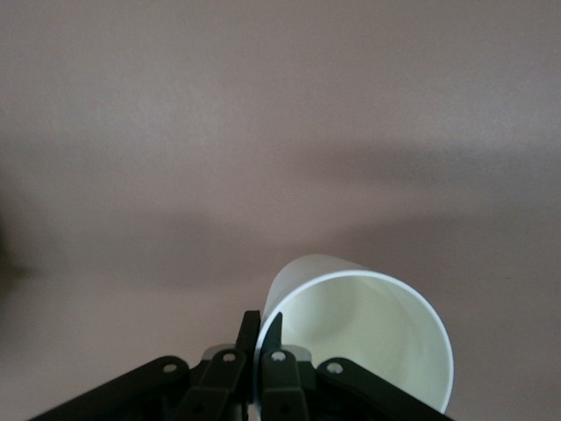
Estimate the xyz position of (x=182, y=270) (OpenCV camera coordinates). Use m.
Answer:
(-0.095, 0.053, 0.320)

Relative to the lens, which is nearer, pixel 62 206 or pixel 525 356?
pixel 62 206

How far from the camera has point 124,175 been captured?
0.990ft

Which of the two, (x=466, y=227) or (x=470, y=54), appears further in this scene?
(x=466, y=227)

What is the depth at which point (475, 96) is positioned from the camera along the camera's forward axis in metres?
0.285

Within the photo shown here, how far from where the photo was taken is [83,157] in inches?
11.75

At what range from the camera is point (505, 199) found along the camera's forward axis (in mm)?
303

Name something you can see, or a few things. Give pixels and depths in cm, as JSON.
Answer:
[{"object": "cup", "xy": [359, 342], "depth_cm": 19.8}]

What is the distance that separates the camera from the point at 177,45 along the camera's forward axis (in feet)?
0.913

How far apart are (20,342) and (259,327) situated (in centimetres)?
33.2

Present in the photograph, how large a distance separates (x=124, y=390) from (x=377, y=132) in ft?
0.855

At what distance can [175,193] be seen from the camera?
30.5 cm

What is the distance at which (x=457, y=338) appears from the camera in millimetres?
333

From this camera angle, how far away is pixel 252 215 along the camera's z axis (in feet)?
1.011

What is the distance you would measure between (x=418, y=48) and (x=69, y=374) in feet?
1.483

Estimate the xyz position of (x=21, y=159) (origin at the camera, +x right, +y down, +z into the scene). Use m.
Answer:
(-0.233, -0.049, 0.299)

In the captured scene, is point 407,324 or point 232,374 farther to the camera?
point 407,324

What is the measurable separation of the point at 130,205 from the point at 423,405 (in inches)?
11.20
